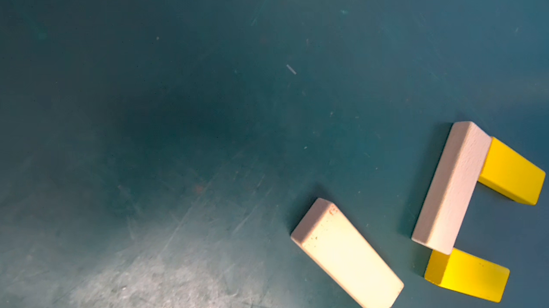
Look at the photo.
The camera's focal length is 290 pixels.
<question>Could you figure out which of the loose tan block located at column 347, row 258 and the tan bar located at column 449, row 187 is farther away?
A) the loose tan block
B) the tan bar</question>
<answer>B</answer>
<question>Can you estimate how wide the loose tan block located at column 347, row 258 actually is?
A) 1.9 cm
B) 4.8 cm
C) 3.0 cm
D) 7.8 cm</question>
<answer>C</answer>
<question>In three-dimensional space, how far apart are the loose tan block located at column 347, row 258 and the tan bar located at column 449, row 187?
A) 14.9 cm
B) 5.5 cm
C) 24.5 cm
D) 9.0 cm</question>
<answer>D</answer>
